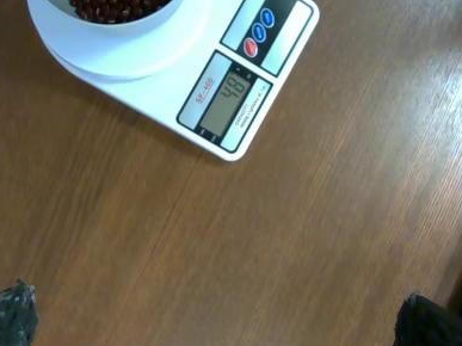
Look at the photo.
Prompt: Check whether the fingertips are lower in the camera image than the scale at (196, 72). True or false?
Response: true

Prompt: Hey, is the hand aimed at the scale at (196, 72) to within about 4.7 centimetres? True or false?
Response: true

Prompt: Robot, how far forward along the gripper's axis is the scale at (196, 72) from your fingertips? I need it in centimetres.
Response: around 24.8 centimetres

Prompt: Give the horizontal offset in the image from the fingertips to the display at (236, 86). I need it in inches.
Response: 0.5 inches to the right

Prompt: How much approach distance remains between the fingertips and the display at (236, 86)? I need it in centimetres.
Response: around 24.8 centimetres

